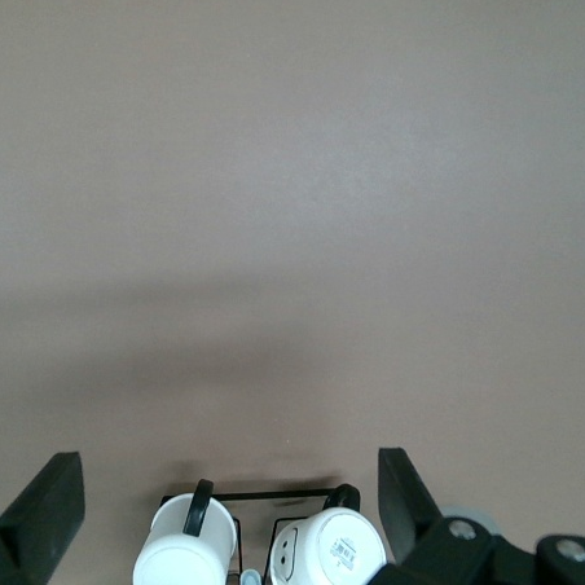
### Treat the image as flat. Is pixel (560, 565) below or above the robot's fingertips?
Pixel (560, 565) appears below the robot's fingertips in the image.

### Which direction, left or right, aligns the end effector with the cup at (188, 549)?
Left.

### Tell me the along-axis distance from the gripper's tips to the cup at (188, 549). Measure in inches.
Close to 10.6 inches.

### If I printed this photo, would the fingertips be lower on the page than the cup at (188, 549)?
No.

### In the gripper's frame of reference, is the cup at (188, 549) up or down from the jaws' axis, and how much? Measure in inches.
Move the gripper 8.8 inches down.

